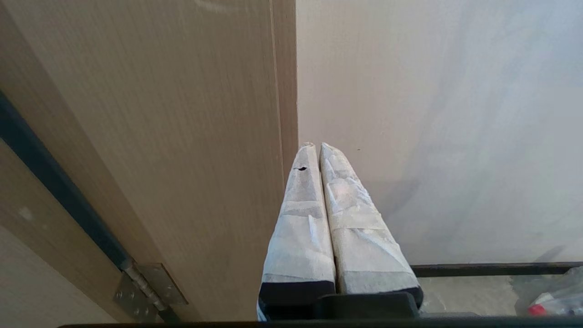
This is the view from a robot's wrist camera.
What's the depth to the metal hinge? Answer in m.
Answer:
0.465 metres
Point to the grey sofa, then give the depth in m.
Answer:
This photo doesn't show any grey sofa.
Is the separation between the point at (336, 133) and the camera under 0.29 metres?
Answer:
no
